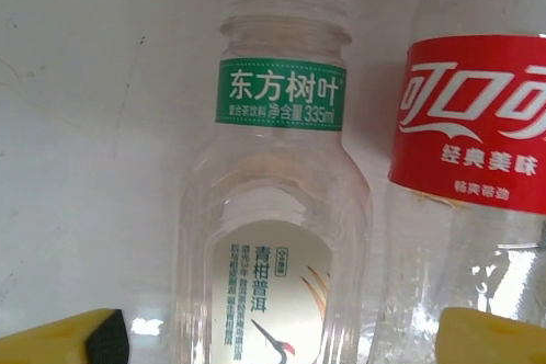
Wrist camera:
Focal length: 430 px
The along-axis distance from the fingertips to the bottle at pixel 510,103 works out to 4 centimeters.
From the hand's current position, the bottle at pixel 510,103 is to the right.
